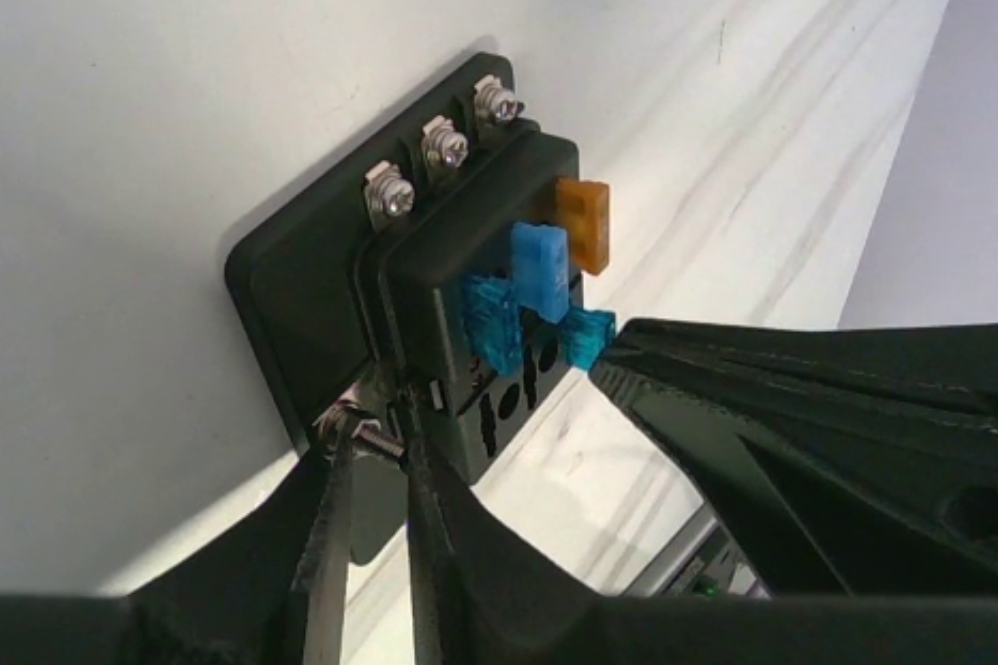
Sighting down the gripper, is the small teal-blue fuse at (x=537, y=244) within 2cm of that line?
nope

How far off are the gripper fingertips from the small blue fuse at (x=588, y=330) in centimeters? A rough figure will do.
6cm

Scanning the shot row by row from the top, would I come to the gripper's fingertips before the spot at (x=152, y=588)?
yep

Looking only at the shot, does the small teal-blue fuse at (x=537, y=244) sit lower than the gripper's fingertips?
nope

